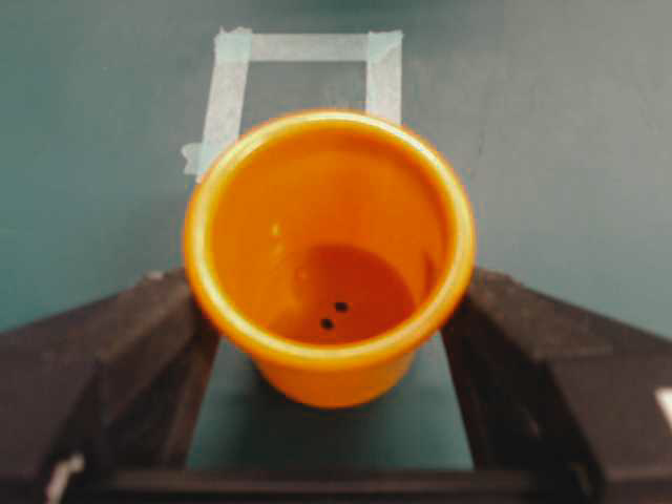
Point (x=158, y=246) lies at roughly 19.8 cm from the camera.
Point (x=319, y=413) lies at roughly 17.6 cm from the camera.
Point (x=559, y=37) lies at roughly 23.1 cm from the camera.
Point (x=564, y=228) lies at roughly 19.4 cm from the camera.
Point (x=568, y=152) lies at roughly 20.7 cm from the camera.
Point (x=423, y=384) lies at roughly 18.0 cm from the camera.
